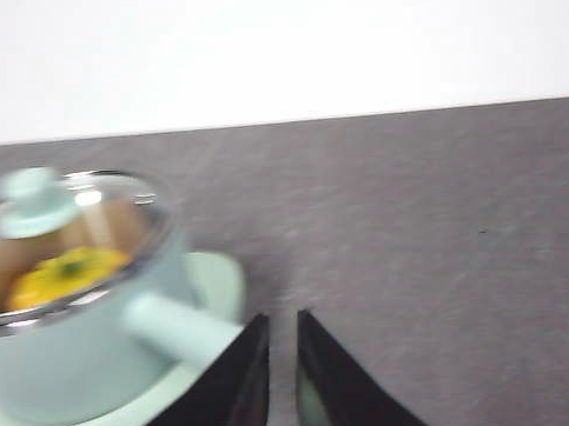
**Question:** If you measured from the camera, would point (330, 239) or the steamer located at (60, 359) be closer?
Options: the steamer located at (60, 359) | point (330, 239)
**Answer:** the steamer located at (60, 359)

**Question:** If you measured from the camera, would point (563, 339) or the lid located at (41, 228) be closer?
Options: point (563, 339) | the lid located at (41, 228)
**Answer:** the lid located at (41, 228)

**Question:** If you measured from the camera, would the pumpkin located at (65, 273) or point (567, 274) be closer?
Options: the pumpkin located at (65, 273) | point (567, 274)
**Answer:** the pumpkin located at (65, 273)

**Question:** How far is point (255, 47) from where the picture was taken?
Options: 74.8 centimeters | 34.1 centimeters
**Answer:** 74.8 centimeters

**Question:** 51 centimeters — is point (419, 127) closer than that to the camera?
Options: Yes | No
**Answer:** No

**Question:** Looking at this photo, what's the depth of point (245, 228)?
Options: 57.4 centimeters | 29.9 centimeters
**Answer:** 57.4 centimeters

